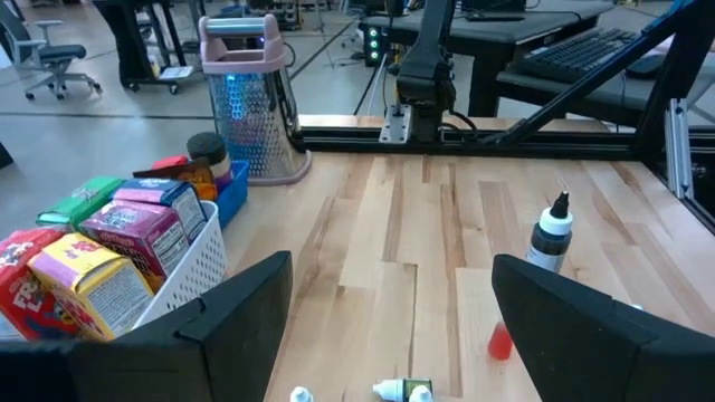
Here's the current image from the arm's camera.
Answer farther or closer: relative to the camera, which way must the blue bin located at (231,199) move to reach the small bottle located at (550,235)?
Closer
Toward the label: must the small bottle shift left or right in the frame?
Left
Determine whether the gripper lies to the right or left of the blue bin located at (231,199) in image coordinates.
Right
